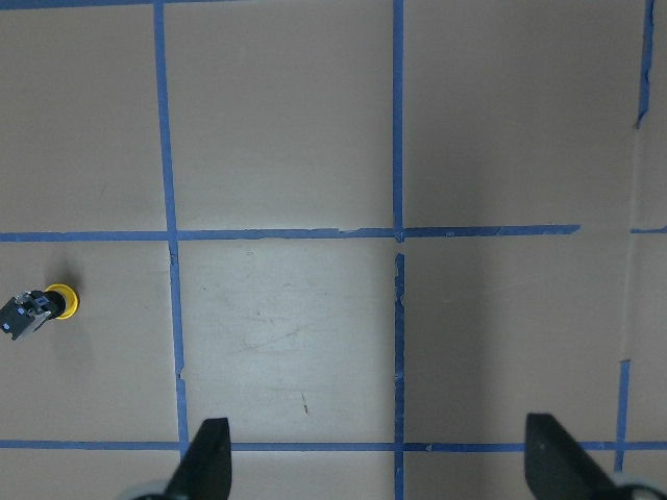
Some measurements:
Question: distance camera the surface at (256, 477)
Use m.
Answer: Around 0.546 m.

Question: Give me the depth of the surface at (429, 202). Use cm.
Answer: 50.1 cm or so.

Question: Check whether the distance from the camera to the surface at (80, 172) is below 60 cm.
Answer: yep

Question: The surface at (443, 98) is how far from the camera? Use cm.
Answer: Approximately 48.7 cm.

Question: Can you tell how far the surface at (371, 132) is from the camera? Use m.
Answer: Around 0.494 m.

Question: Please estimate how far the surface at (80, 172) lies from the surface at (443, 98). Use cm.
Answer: Looks like 38.5 cm.

